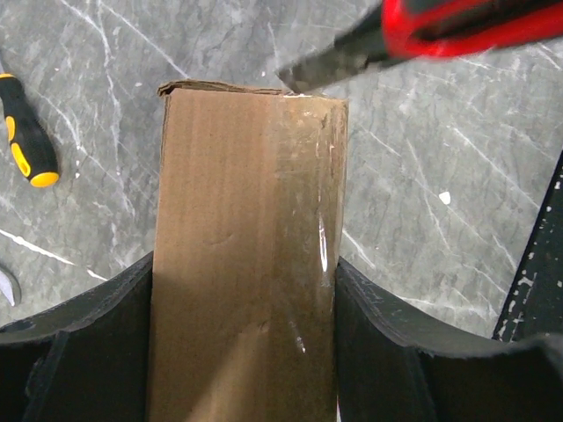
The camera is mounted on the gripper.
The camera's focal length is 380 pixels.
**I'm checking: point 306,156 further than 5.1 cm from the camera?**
Yes

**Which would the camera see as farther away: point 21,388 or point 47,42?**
Point 47,42

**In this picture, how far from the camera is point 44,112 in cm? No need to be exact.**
~32 cm

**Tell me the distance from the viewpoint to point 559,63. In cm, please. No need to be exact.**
~33 cm

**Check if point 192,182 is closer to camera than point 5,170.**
Yes

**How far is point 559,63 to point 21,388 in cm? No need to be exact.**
~41 cm

